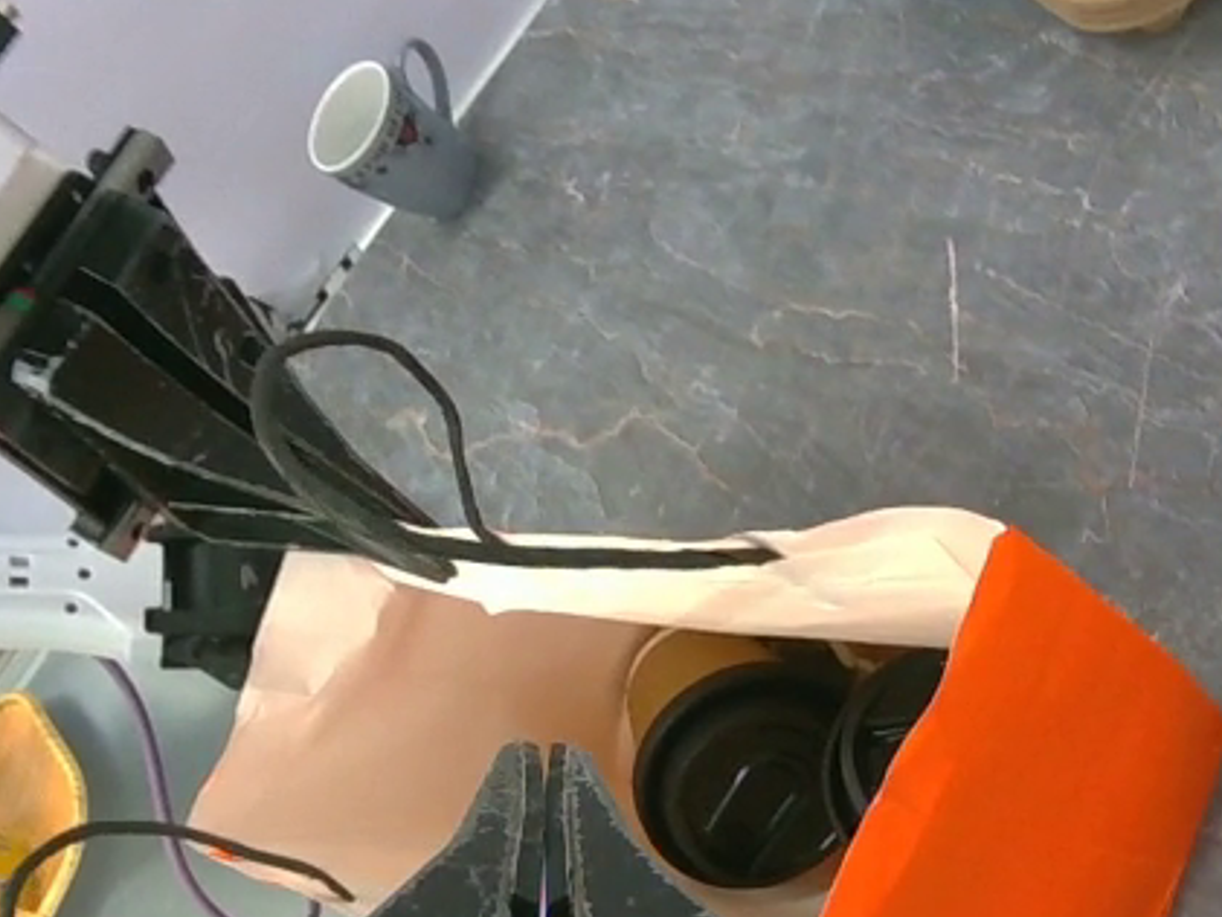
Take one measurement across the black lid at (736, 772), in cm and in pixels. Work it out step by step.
Physical size: about 8.0 cm
Opposite edges: (735, 669), (739, 886)
Size in pixels = sqrt((739 - 735)^2 + (886 - 669)^2) = 217 px
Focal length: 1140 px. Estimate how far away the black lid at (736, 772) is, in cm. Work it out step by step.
Distance = focal length * physical size / size in pixels = 1140 * 8.0 / 217 = 42.0 cm
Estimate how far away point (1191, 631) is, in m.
0.419
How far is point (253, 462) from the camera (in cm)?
29.0
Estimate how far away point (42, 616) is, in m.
0.547
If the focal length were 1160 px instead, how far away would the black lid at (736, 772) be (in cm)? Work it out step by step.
Distance = focal length * physical size / size in pixels = 1160 * 8.0 / 217 = 42.8 cm
